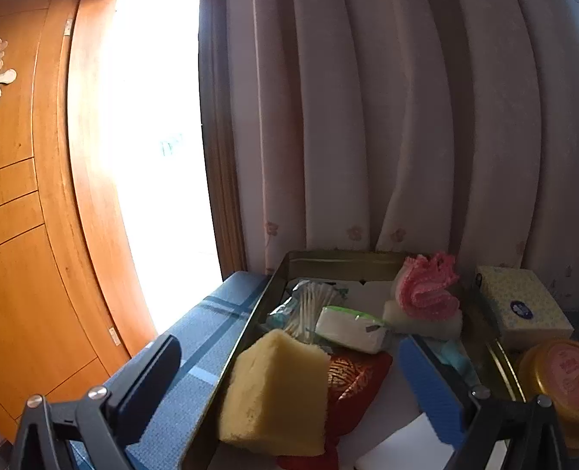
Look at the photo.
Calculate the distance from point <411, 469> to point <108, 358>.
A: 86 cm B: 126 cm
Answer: B
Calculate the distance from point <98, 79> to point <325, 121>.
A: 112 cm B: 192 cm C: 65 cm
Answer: A
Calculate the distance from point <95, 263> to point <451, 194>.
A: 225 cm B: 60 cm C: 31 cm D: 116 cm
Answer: D
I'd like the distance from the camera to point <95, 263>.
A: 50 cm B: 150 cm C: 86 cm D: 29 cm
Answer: C
